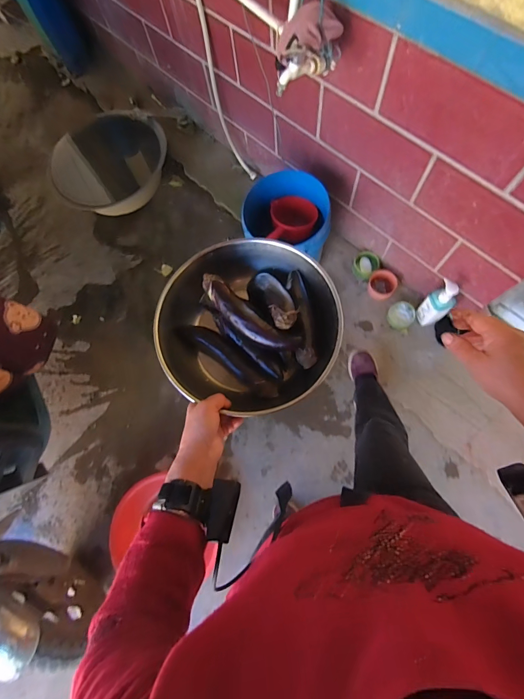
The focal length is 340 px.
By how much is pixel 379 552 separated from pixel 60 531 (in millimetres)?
1558

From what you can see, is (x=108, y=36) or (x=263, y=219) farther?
(x=108, y=36)

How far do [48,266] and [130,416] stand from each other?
35.57 inches

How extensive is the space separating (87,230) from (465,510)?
2.10 metres

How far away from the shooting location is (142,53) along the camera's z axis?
165.7cm

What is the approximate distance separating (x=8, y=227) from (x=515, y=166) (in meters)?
2.23

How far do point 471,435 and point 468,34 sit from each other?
3.913ft

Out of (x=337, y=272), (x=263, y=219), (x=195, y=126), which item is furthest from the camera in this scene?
(x=195, y=126)

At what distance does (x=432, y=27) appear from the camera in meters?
0.71

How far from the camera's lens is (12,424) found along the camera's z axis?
1.08m

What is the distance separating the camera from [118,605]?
13.72 inches

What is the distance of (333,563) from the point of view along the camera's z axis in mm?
266

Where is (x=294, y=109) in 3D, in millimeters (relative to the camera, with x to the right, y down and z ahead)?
(112, -831, 1157)

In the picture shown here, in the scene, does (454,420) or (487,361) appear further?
(454,420)

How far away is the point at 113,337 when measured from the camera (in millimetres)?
1588

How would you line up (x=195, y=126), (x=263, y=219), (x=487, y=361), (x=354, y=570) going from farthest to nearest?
(x=195, y=126), (x=263, y=219), (x=487, y=361), (x=354, y=570)

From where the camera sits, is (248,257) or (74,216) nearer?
(248,257)

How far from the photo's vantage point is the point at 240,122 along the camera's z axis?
147.2 centimetres

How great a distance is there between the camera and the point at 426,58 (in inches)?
28.94

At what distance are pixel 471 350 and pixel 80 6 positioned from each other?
2.47m

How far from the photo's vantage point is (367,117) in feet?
3.22

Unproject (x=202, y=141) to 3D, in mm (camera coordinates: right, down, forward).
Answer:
(-320, -1122, 1796)

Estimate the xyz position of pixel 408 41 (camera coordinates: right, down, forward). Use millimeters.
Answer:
(323, -682, 739)
